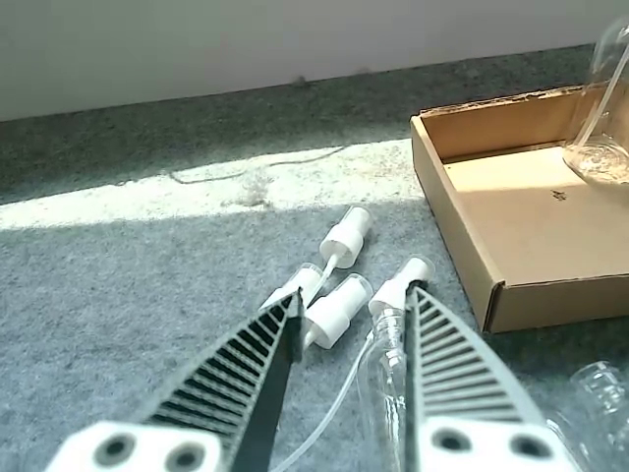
### Under 0.1 meters from the camera, point <547, 453>? Return a boolean.
true

### Depth estimate for point <296, 159>, please.
0.358 meters

### depth from camera for point <428, 348>
0.107 meters

### Which lies at the greater depth: point <210, 325> or point <453, 39>?
point <453, 39>

### Give me the depth of point <195, 130>.
0.411 meters

### Need depth of point <280, 161> from the camera.
0.359 meters

